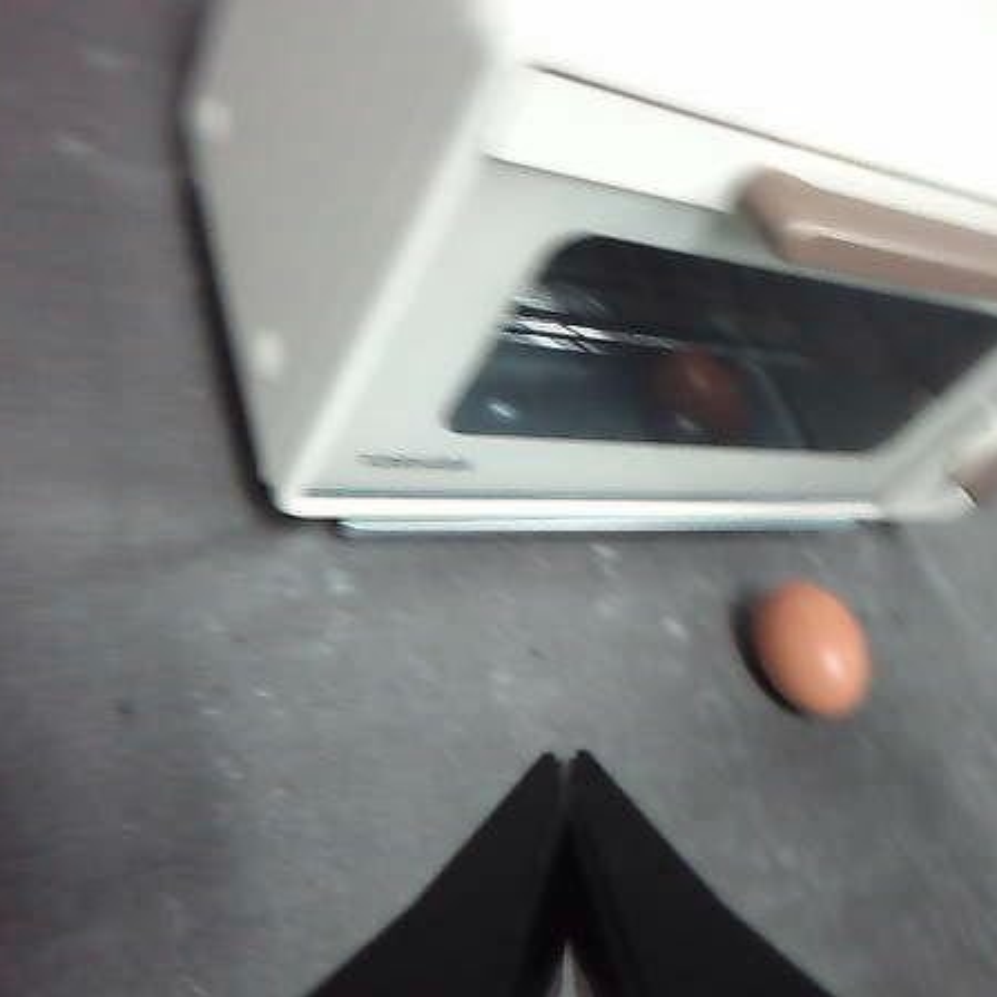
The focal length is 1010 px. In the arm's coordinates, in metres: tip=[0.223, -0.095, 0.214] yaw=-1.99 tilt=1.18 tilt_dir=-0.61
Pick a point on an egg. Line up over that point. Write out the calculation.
Egg: at (810, 645)
Where the gripper would land: below the image
Error right in the image: about 0.184 m
Error up in the image: about 0.200 m
Image right, in the arm's axes = (cos(yaw), sin(yaw)) = (cos(-1.99), sin(-1.99)) = (-0.407, -0.913)
Image up, in the arm's axes = (-sin(yaw), cos(yaw)) = (0.913, -0.407)
Move = error right * image right + error up * image up = 0.184 * (-0.407, -0.913) + 0.200 * (0.913, -0.407) = (0.108, -0.249) m
Target = tip + move = (0.223, -0.095) + (0.108, -0.249) = (0.331, -0.344) m
Length of the move = sqrt(0.108^2 + (-0.249)^2) = 0.271 m
Already lined up (within 0.02 m)? 0.271 >= 0.02, so no
